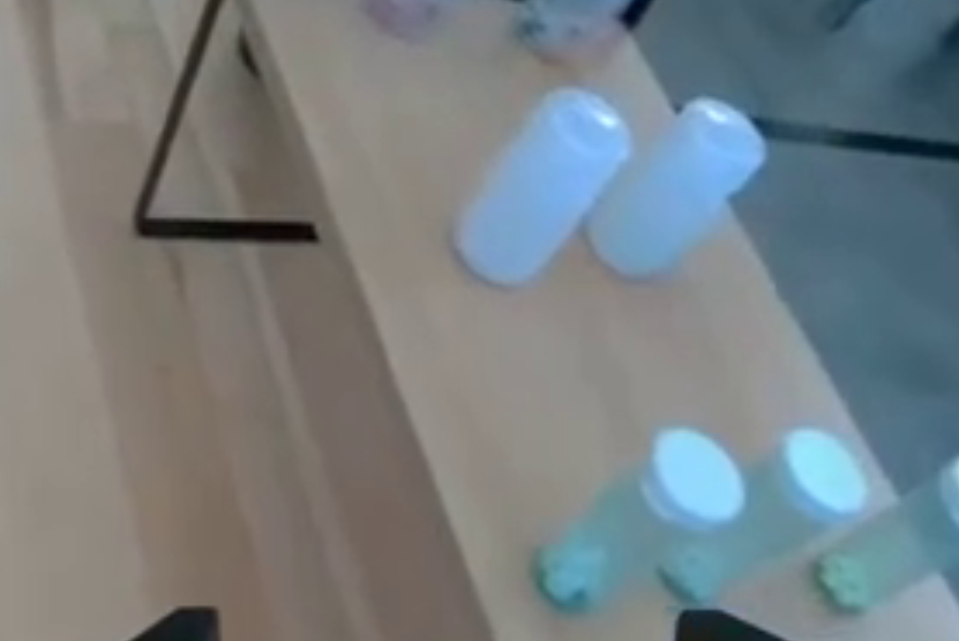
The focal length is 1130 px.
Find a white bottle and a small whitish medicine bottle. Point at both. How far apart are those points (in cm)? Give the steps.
White bottle: pixel (666, 199), depth: about 38.9 cm
Small whitish medicine bottle: pixel (673, 497), depth: about 27.5 cm
Gap across the image: about 10.6 cm
Depth gap = 38.9 - 27.5 = 11.4 cm
Distance = sqrt(gap across the image^2 + depth gap^2) = sqrt(10.6^2 + 11.4^2) = 15.6 cm
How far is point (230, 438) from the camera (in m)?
0.496
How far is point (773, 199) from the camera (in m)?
2.445
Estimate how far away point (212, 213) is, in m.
0.565
